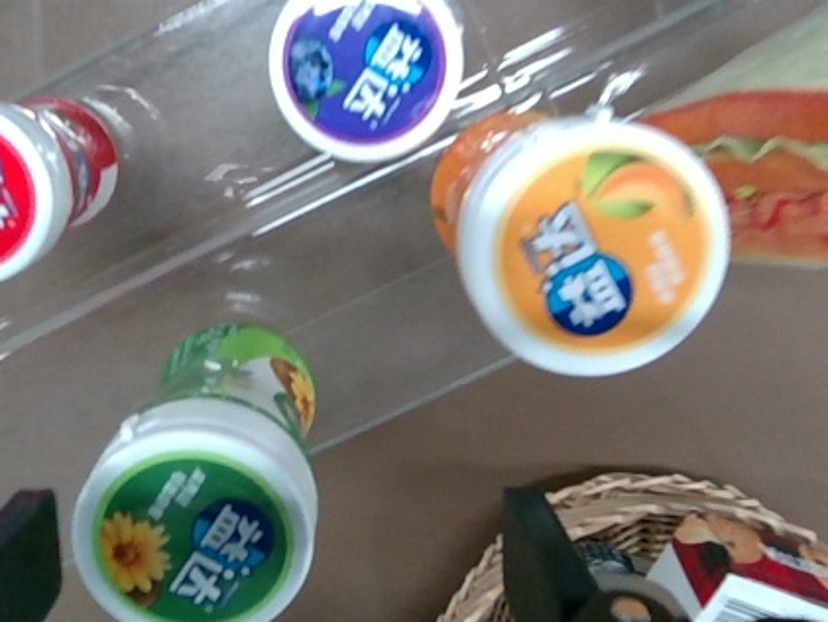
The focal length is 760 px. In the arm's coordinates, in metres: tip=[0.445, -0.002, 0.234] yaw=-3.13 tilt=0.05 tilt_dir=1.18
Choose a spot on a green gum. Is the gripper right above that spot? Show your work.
Green gum: at (197, 518)
Where the gripper would land: (293, 460)
Gap right in the picture ≈ -0.022 m
Gap up in the picture ≈ -0.012 m
Picture right, in the arm's axes = (cos(yaw), sin(yaw)) = (cos(-3.13), sin(-3.13)) = (-1.000, -0.012)
Picture up, in the arm's axes = (-sin(yaw), cos(yaw)) = (0.012, -1.000)
Move = gap right × picture right + gap up × picture up = -0.022 × (-1.000, -0.012) + (-0.012) × (0.012, -1.000) = (0.022, 0.012) m
Target = tip + move = (0.445, -0.002) + (0.022, 0.012) = (0.467, 0.010) m
Length of the move = √(0.022² + 0.012²) = 0.025 m
Lined up (within 0.02 m)? 0.025 ≥ 0.02, so no
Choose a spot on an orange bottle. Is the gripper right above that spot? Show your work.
Orange bottle: at (594, 241)
Where the gripper would land: (293, 460)
Gap right in the picture ≈ 0.064 m
Gap up in the picture ≈ 0.049 m
Picture right, in the arm's axes = (cos(yaw), sin(yaw)) = (cos(-3.13), sin(-3.13)) = (-1.000, -0.012)
Picture up, in the arm's axes = (-sin(yaw), cos(yaw)) = (0.012, -1.000)
Move = gap right × picture right + gap up × picture up = 0.064 × (-1.000, -0.012) + 0.049 × (0.012, -1.000) = (-0.063, -0.050) m
Target = tip + move = (0.445, -0.002) + (-0.063, -0.050) = (0.382, -0.052) m
Length of the move = √((-0.063)² + (-0.050)²) = 0.080 m
Lined up (within 0.02 m)? 0.080 ≥ 0.02, so no
